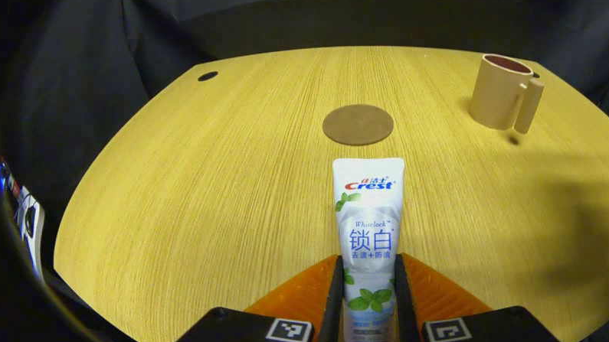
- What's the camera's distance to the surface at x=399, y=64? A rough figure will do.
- around 441 millimeters
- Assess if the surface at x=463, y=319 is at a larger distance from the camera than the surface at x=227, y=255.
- no
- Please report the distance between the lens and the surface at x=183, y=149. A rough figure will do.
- around 332 millimeters
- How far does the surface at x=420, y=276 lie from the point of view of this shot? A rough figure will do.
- around 104 millimeters
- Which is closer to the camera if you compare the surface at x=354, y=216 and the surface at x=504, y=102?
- the surface at x=354, y=216
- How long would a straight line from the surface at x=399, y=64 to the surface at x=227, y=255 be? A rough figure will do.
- around 491 millimeters
